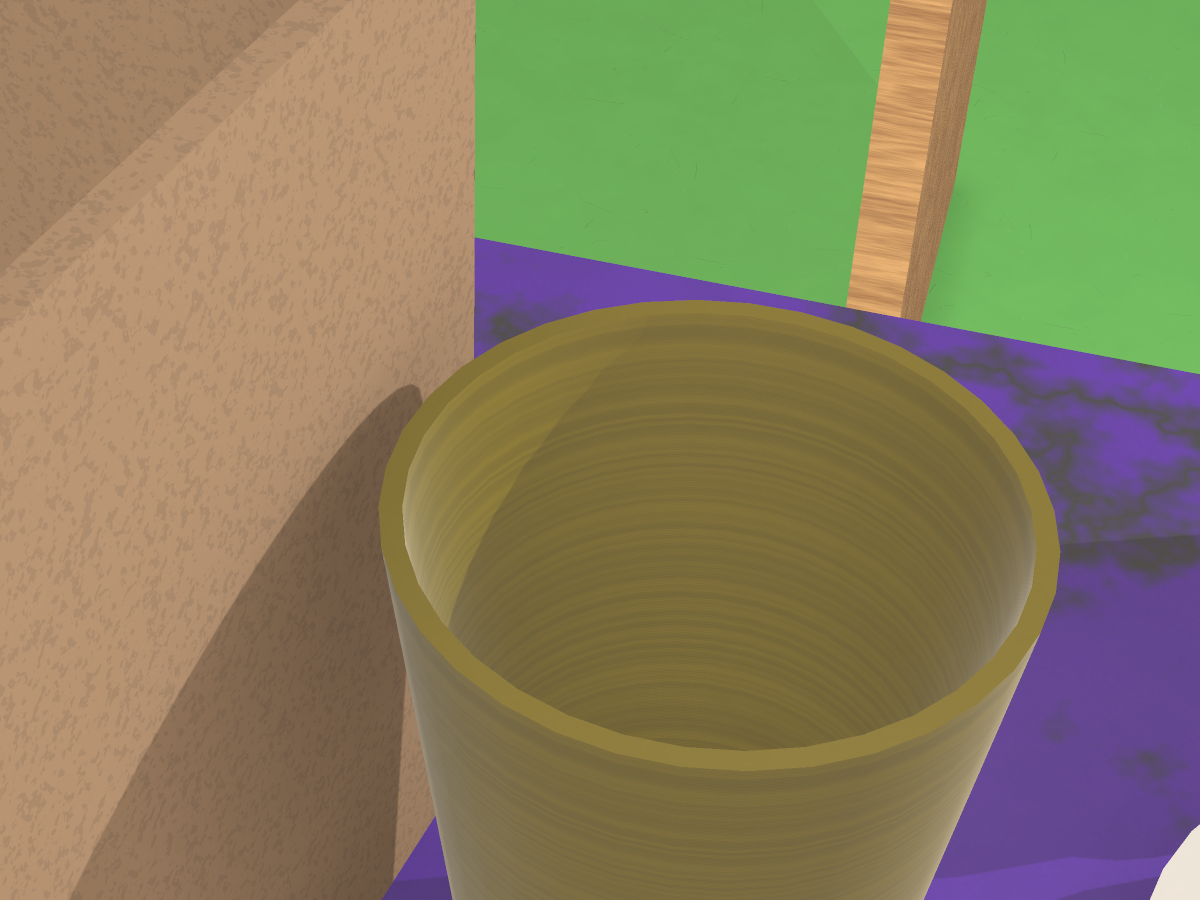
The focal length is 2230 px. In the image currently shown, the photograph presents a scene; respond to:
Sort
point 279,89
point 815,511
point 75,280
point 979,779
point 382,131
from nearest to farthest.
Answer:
1. point 75,280
2. point 279,89
3. point 382,131
4. point 815,511
5. point 979,779

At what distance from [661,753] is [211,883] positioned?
80 mm

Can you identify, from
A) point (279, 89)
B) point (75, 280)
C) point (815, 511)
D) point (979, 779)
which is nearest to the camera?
point (75, 280)

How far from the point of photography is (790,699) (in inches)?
13.76

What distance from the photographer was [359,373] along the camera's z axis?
0.296 metres

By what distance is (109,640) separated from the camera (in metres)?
0.252

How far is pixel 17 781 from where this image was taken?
0.794ft

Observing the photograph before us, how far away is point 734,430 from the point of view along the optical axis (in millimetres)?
326

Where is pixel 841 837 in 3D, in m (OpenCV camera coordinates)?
(0.029, 0.047, 0.268)

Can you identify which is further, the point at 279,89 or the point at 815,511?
the point at 815,511

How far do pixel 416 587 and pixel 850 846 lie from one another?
6.2 cm

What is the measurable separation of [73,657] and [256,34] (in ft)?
0.332

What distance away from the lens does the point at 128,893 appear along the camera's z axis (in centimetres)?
27.7

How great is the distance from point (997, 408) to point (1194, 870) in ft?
0.467

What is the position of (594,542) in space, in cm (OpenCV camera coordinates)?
(-0.1, 1.4, 33.4)

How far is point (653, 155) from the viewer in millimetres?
2200

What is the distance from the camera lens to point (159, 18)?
312mm

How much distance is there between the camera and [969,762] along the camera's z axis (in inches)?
10.90

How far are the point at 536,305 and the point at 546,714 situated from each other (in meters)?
0.244

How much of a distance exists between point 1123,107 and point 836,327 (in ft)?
6.816

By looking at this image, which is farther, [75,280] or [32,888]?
[32,888]

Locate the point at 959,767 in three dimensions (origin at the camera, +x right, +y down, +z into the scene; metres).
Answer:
(0.044, 0.039, 0.274)

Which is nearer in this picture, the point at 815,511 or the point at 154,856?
the point at 154,856
